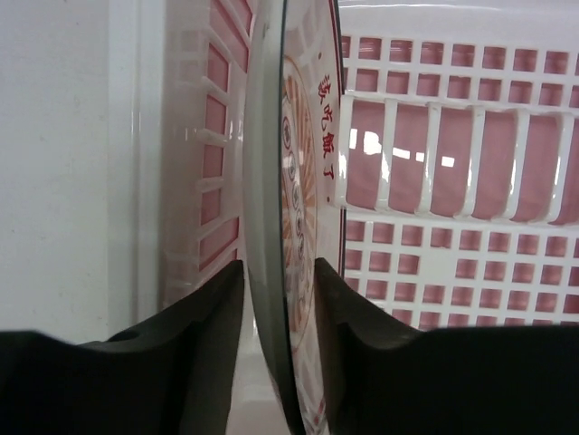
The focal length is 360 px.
In this photo, of the surface at column 437, row 256 and the surface at column 232, row 372, the one closer to the camera is the surface at column 232, row 372.
Of the surface at column 172, row 289 and the surface at column 405, row 78, the shallower in depth is the surface at column 172, row 289.
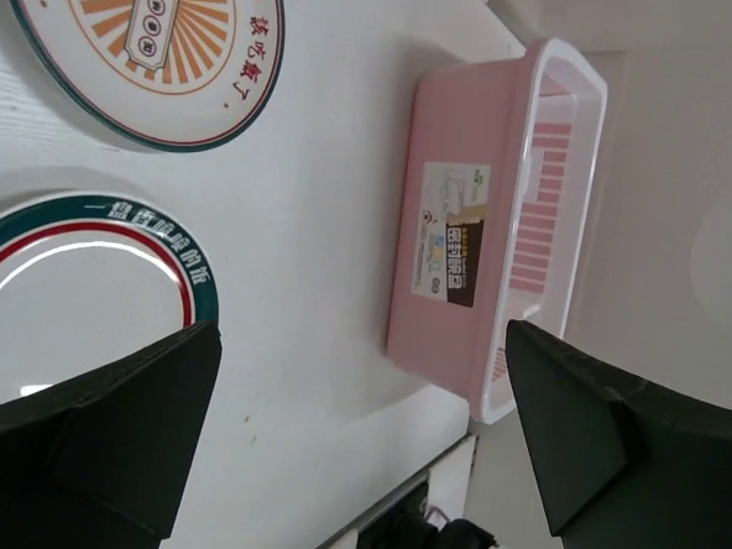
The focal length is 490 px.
In this photo, of the surface at column 270, row 247 and the surface at column 416, row 395, the one closer to the camera is the surface at column 270, row 247.
Of the surface at column 397, row 178 and the surface at column 135, row 161, the shallower in depth is the surface at column 135, row 161.
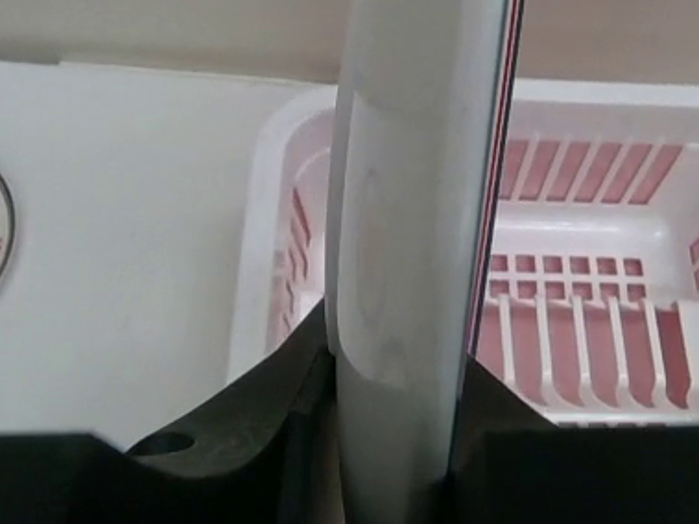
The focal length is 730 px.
In this photo, of the surface at column 8, row 85 and the surface at column 406, row 489, the one closer to the camera is the surface at column 406, row 489.
Of the surface at column 58, row 95 and the surface at column 259, row 237, the shallower in depth is the surface at column 259, row 237.
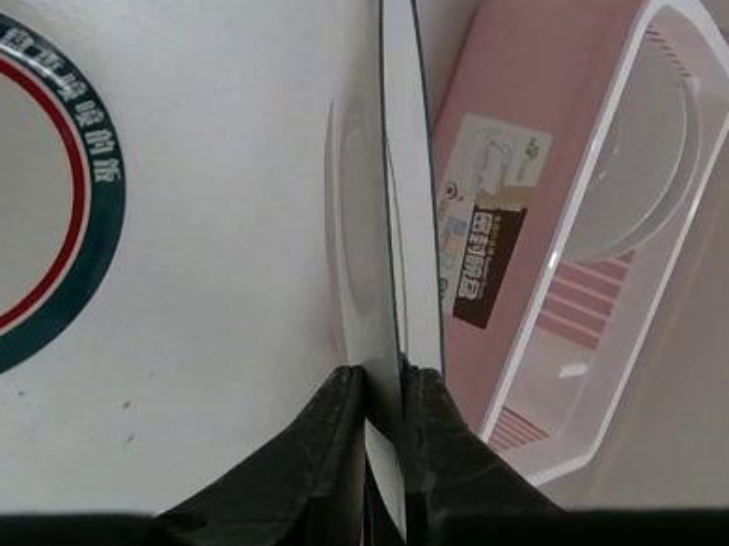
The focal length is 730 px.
In this photo, of the surface at column 722, row 69 and the surface at column 148, row 468, the one closer to the camera is the surface at column 148, row 468.
Of the surface at column 237, row 276 and the surface at column 323, row 511, the shallower in depth is the surface at column 323, row 511.
